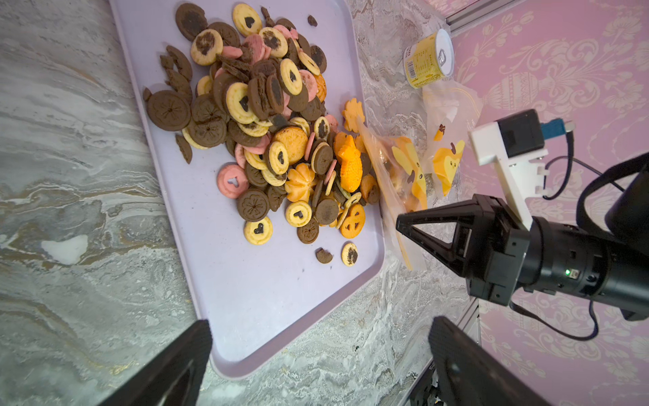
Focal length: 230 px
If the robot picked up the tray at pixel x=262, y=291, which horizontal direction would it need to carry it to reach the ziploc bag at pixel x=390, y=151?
Right.
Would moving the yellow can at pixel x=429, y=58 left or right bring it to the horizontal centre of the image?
Left.
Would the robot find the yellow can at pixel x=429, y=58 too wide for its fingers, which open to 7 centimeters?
Yep.
